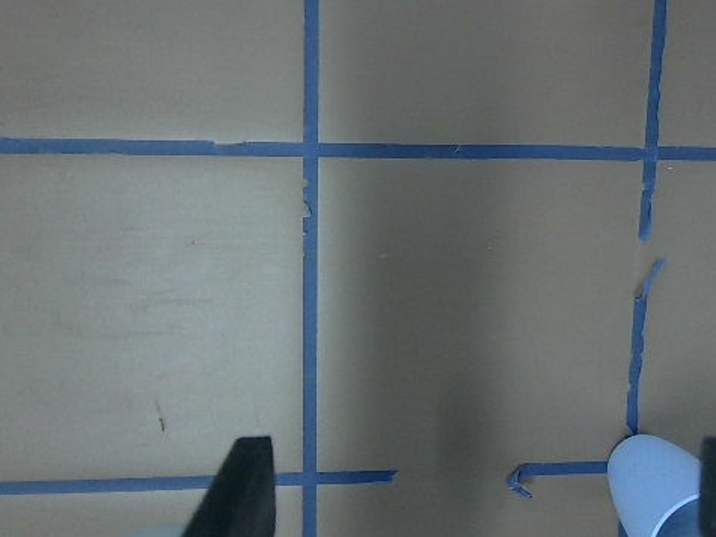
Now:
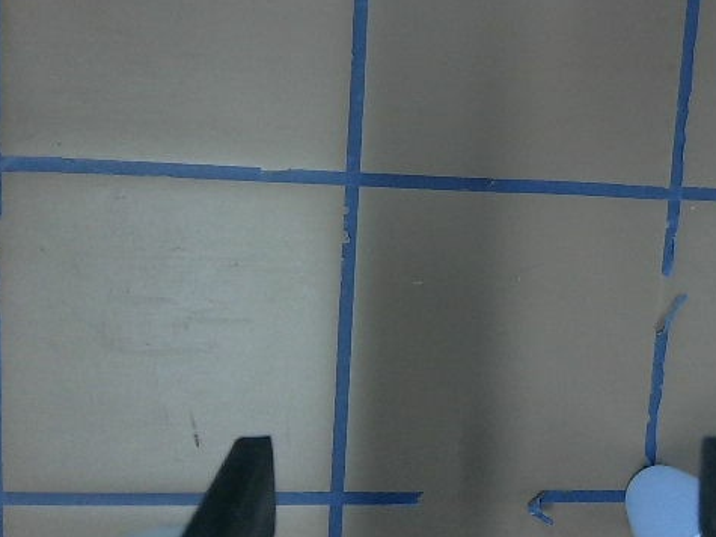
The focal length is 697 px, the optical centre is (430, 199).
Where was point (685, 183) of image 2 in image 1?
[660, 142]
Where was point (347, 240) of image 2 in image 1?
[308, 214]
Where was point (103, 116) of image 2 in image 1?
[45, 93]
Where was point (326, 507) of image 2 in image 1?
[299, 488]
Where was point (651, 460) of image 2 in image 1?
[633, 430]
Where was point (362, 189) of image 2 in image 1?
[321, 160]
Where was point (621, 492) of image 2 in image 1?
[603, 463]
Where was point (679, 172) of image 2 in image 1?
[654, 131]
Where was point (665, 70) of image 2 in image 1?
[636, 24]
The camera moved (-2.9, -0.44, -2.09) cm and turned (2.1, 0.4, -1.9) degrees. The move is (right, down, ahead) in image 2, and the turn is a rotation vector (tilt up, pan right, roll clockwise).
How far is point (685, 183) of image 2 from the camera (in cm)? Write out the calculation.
Same point in image 1: (660, 142)
Lens distortion: small
Corrected for the turn = (660, 142) rotated by (-2.1, -0.4, 1.9) degrees = (655, 175)
Disparity in x = 655 − 685 = -30 px
Pixels from centre = 655 − 430 = 225 px
Depth = (focal length × move right − pixels from centre × move ahead) / disparity = (697 × (-2.9) − 225 × (-2.09)) / (-30) = (-2021.3 − (-470.25)) / (-30) = -1551.05 / (-30) = 51.7 cm
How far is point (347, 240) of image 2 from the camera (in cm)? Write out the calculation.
Same point in image 1: (308, 214)
Lens distortion: small
Corrected for the turn = (308, 214) rotated by (-2.1, -0.4, 1.9) degrees = (302, 235)
Disparity in x = 302 − 347 = -45 px
Pixels from centre = 302 − 430 = -128 px
Depth = (focal length × move right − pixels from centre × move ahead) / disparity = (697 × (-2.9) − (-128) × (-2.09)) / (-45) = (-2021.3 − 267.52) / (-45) = -2288.82 / (-45) = 50.9 cm
